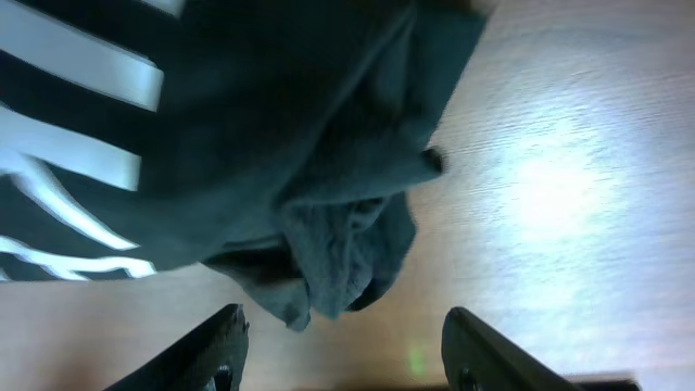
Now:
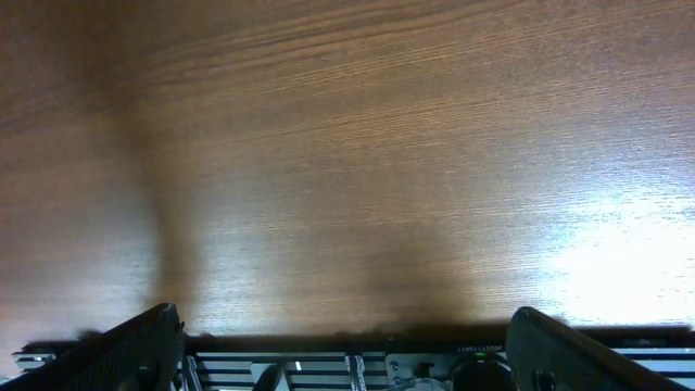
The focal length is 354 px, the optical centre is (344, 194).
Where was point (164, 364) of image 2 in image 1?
on the gripper
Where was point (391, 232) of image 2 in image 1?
[313, 329]
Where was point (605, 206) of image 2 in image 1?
[565, 301]
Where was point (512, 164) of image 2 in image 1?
[456, 267]
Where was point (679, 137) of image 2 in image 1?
[668, 237]
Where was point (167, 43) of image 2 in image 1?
out of view
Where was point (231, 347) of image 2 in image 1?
out of view
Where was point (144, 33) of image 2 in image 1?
out of view
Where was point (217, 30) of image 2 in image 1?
out of view
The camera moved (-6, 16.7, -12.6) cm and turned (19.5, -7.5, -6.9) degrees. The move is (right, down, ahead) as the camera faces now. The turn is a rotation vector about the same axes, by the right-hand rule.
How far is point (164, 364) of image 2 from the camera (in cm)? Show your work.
Match in image 1: it moves with the camera, so can't triangulate
Estimated depth ≈ 8.8 cm
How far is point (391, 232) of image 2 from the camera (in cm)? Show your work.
Match in image 1: (313, 329)
Lens distortion: small
Corrected for the turn = (313, 329) rotated by (-19.5, 7.5, 6.9) degrees = (330, 490)
Shift in y = 490 − 232 = 258 px
Pixels from centre = 490 − 194 = 296 px
Depth = (focal length × move down − pixels from centre × move ahead) / shift = (354 × 16.7 − 296 × (-12.6)) / 258 = (5911.8 − (-3729.6)) / 258 = 9641.4 / 258 = 37.4 cm
